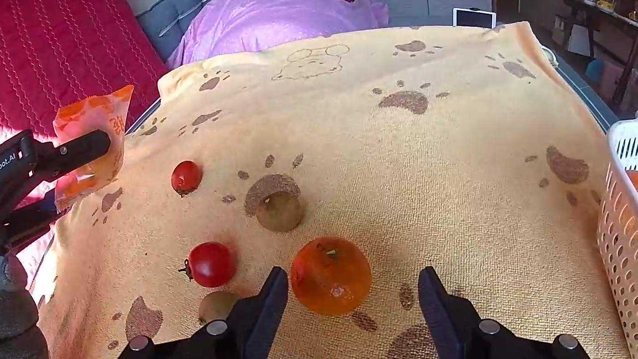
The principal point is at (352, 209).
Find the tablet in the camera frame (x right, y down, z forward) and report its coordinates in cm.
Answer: (59.5, -89.5, 104.6)
